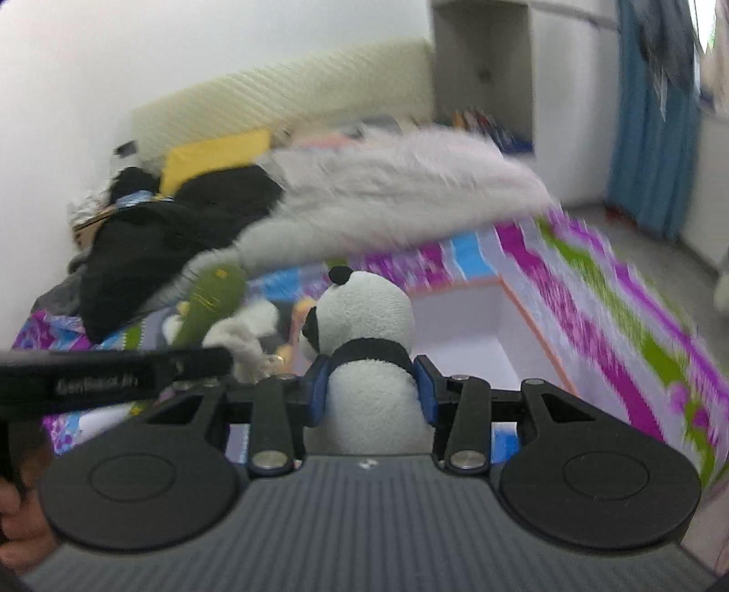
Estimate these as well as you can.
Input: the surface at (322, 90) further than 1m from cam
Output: Yes.
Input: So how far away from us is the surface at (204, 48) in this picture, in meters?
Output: The depth is 1.463m.
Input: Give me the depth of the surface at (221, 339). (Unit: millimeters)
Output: The surface at (221, 339) sits about 193mm away.
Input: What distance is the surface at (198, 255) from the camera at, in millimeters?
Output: The depth is 717mm.
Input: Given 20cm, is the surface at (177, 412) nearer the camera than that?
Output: Yes.
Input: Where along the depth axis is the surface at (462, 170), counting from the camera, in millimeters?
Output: Close to 1031mm.
